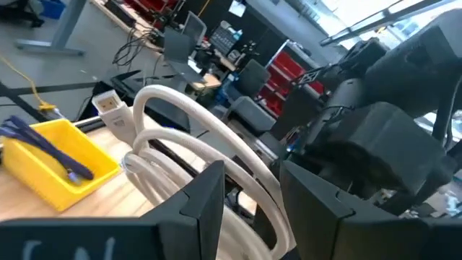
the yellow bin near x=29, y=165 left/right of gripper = left
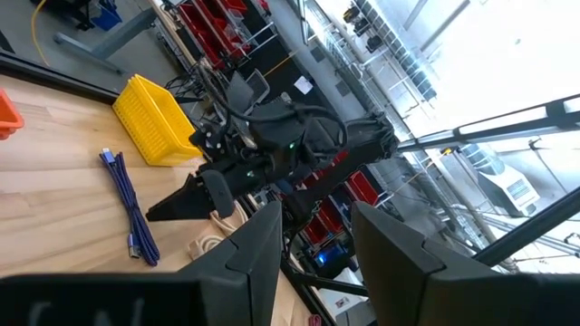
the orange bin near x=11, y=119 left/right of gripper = left
